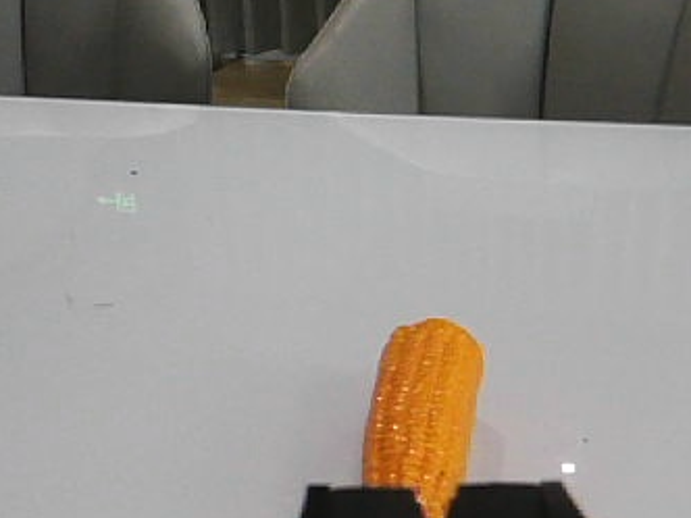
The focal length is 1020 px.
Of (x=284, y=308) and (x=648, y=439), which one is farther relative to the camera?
(x=284, y=308)

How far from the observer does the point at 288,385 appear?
500 millimetres

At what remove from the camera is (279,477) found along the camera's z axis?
434 millimetres

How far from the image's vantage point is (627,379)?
0.498 metres

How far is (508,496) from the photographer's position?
0.376 ft

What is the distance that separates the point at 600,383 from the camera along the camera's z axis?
49.4cm

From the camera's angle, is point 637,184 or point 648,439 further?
point 637,184

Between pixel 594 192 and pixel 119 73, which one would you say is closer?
pixel 594 192

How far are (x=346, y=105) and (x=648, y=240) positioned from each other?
1.422ft

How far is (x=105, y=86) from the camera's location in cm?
121.3

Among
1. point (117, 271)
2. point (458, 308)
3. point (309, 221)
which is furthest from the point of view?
point (309, 221)

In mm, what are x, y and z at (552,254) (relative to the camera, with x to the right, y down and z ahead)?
(130, -3, 637)

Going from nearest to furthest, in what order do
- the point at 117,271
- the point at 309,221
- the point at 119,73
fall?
the point at 117,271, the point at 309,221, the point at 119,73

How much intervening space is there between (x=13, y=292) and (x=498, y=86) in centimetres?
59.8

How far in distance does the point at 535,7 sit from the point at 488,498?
0.986 m

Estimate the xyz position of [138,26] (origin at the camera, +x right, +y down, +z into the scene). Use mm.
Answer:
(-227, -257, 1163)

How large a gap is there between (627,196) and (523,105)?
0.345m

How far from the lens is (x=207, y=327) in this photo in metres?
0.557

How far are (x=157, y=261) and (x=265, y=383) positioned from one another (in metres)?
0.166

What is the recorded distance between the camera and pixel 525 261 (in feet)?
2.061

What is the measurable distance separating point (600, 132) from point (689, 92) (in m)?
0.171

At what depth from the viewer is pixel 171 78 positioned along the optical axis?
1.133m

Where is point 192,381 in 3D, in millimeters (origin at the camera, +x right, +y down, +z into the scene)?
(-74, 60, 506)
